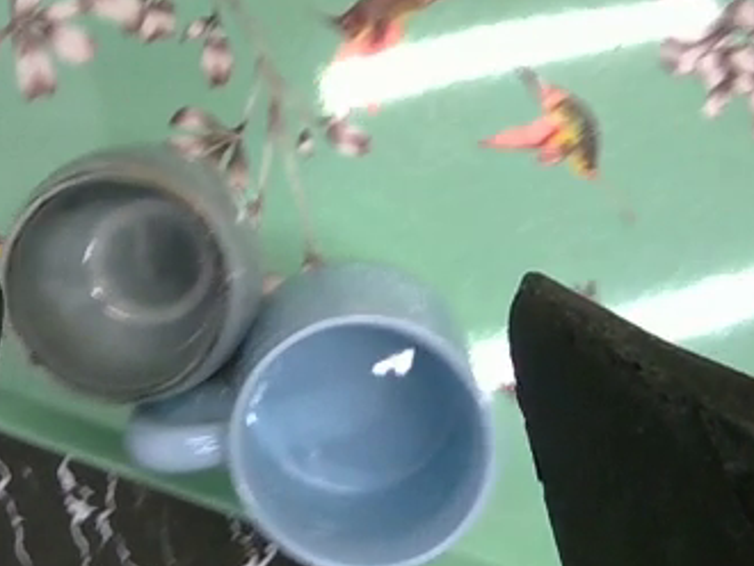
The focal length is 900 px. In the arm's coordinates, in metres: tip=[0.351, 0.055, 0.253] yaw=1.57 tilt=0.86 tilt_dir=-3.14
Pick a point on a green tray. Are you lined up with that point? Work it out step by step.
Green tray: pixel (736, 119)
Spot straight below the gripper: (263, 216)
Error right in the picture ≈ 0.201 m
Error up in the picture ≈ 0.041 m
Picture right, in the arm's axes = (cos(yaw), sin(yaw)) = (cos(1.57), sin(1.57)) = (0.001, 1.000)
Picture up, in the arm's axes = (-sin(yaw), cos(yaw)) = (-1.000, 0.001)
Move = error right * picture right + error up * picture up = 0.201 * (0.001, 1.000) + 0.041 * (-1.000, 0.001) = (-0.041, 0.201) m
Goal = tip + move = (0.351, 0.055) + (-0.041, 0.201) = (0.310, 0.256) m
Distance to move = sqrt((-0.041)^2 + 0.201^2) = 0.205 m
Lined up (within 0.02 m)? 0.205 >= 0.02, so no
